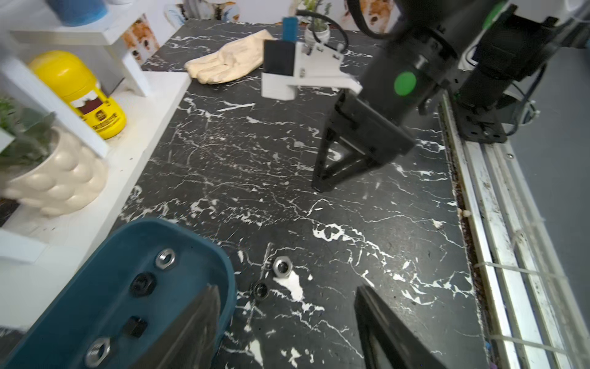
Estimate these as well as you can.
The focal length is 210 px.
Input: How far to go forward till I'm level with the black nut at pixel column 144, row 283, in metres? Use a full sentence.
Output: The gripper's remaining advance to be level with the black nut at pixel column 144, row 283 is 0.115m.
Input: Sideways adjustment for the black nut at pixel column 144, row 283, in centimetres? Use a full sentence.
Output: The left-right offset of the black nut at pixel column 144, row 283 with respect to the end effector is 18.3cm to the left.
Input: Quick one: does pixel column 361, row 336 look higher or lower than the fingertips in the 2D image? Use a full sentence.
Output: Pixel column 361, row 336 is lower in the 2D image.
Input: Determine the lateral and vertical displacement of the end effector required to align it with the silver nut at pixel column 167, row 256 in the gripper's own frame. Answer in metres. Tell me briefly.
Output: Shift 0.164m to the left and 0.125m down.
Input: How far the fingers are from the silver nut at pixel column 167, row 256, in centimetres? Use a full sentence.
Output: Distance from the claw tips to the silver nut at pixel column 167, row 256 is estimated at 25.1cm.
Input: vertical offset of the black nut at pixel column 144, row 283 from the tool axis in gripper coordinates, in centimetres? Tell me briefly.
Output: Move 14.1cm down.
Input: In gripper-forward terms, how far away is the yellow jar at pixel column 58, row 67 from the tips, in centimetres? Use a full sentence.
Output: Looking down the gripper's axis, the fingertips are behind the yellow jar at pixel column 58, row 67 by 26.6cm.
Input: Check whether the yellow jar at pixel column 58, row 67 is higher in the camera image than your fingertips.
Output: Yes.
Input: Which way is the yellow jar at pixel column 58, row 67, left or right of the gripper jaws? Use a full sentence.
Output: Measured against the claw, the yellow jar at pixel column 58, row 67 lies left.
